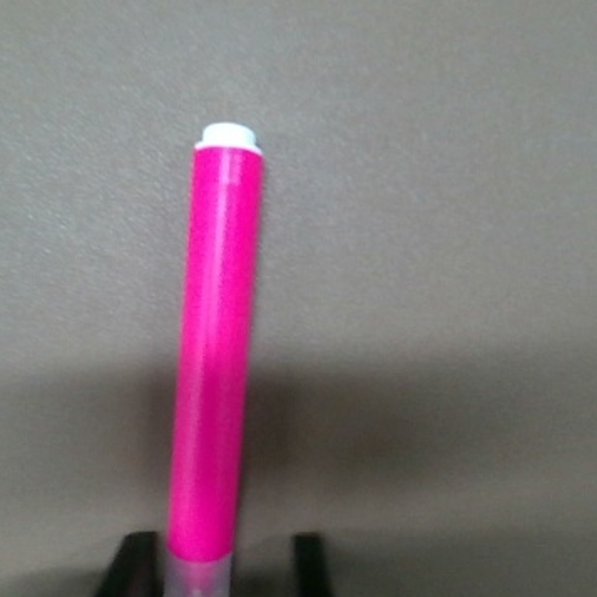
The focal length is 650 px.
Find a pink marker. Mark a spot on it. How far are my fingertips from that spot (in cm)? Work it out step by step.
Where the fingertips would meet: at (220, 575), depth ≈ 16.4 cm
Pink marker: at (228, 159), depth ≈ 13.3 cm
Forward = object depth − fingertip depth = 13.3 − 16.4 = -3.1 cm
Right of the fingertips ≈ 0.4 cm
Down from the fingertips ≈ -9.7 cm
Straight-line distance = √(forward² + right² + down²) = √((-3.1)² + 0.4² + (-9.7)²) = 10.2 cm
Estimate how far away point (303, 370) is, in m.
0.149
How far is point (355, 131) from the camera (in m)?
0.146
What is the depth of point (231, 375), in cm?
13.8
